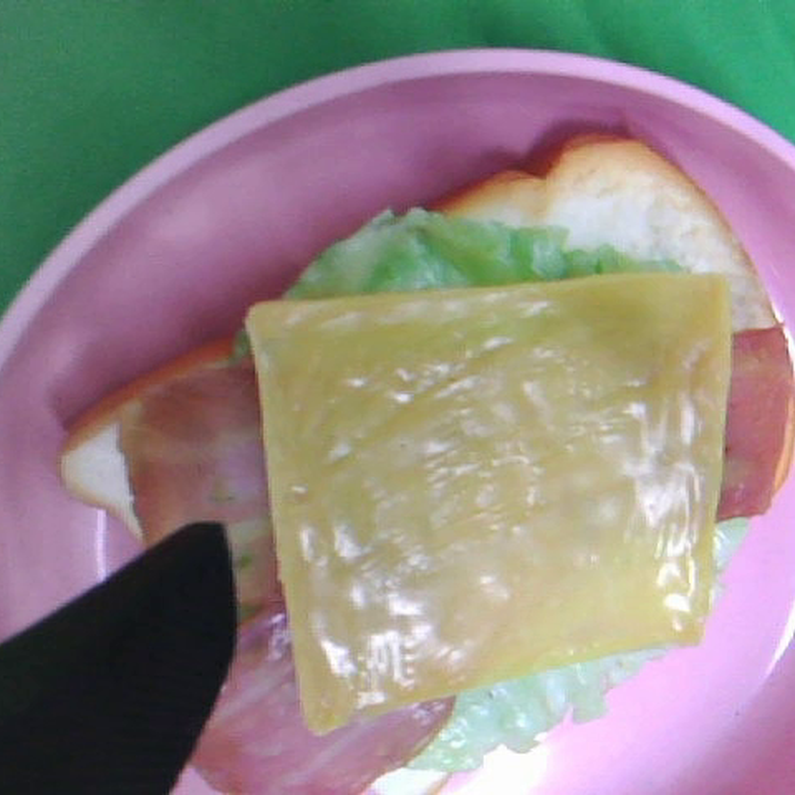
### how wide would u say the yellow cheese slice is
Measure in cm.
Looks like 8.7 cm.

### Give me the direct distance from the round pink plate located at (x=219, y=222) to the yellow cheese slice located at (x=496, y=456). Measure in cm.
About 6.6 cm, straight-line.

